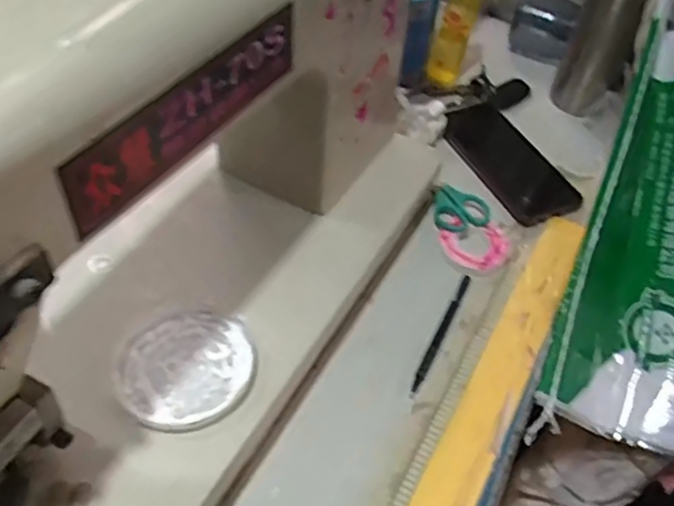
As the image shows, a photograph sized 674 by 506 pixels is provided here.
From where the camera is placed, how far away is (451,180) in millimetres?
693

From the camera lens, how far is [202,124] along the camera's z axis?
0.325m

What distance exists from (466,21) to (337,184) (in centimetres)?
30.1

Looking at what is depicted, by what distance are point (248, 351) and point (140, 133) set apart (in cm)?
19.9

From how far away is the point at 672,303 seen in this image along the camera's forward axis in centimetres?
61.7

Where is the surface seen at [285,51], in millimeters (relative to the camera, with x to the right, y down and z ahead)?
(-29, -113, 364)

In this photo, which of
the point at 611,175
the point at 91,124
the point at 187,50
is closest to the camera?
the point at 91,124

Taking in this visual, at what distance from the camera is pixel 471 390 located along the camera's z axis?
1.658 feet

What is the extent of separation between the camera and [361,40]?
0.450 metres

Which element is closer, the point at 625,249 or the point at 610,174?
the point at 610,174

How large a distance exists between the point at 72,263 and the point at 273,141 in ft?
0.560

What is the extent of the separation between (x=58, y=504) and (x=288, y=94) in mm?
288

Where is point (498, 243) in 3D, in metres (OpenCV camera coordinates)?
(0.146, -0.008, 0.585)

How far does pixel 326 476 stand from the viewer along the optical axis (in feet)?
1.505

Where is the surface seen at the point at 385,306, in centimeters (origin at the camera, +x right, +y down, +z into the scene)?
(4.0, 4.4, 54.4)

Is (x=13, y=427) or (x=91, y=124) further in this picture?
(x=13, y=427)

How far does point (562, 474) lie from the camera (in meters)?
0.685

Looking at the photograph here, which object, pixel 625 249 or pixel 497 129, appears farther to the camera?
pixel 497 129

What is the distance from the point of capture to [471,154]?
0.823m

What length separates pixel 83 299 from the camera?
47.8 centimetres

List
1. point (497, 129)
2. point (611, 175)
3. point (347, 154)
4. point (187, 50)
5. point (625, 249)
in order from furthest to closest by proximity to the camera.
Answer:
point (497, 129)
point (625, 249)
point (611, 175)
point (347, 154)
point (187, 50)

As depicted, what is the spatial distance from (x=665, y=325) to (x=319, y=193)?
1.162ft

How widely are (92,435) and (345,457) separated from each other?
0.170 metres
